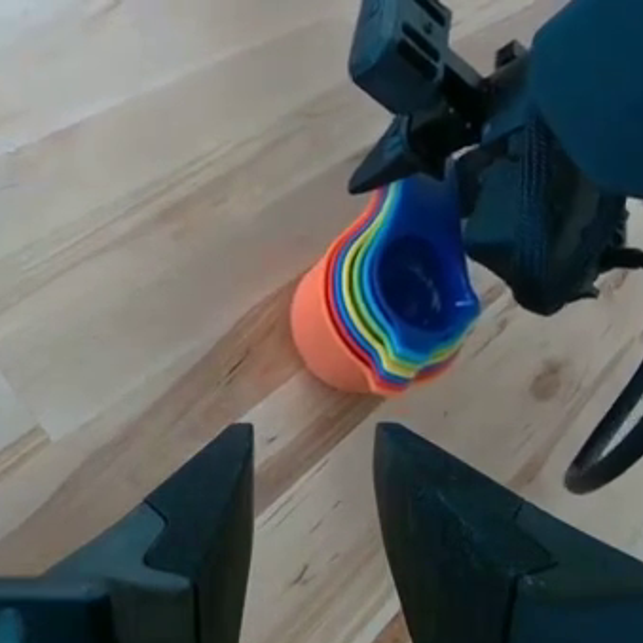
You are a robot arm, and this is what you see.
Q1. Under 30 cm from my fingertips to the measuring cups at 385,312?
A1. yep

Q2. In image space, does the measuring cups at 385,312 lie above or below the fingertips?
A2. above

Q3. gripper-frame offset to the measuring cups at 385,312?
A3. 4.5 cm right; 2.7 cm down; 17.7 cm forward

